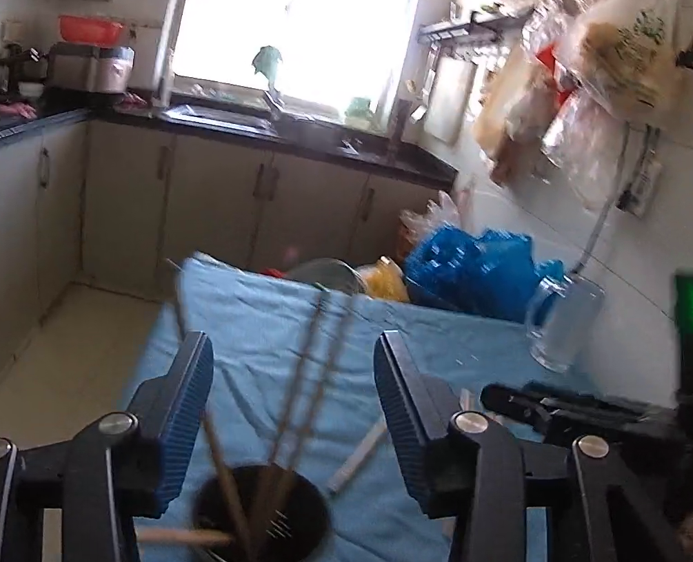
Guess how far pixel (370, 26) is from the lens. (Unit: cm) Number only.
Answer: 179.7
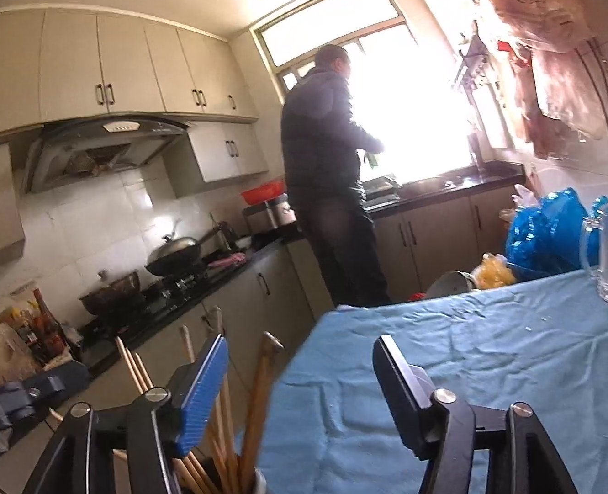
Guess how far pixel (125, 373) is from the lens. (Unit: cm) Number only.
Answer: 68.5
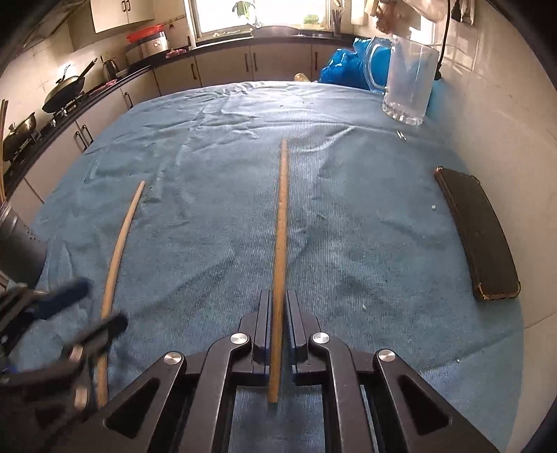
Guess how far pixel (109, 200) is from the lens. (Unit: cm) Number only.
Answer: 19.0
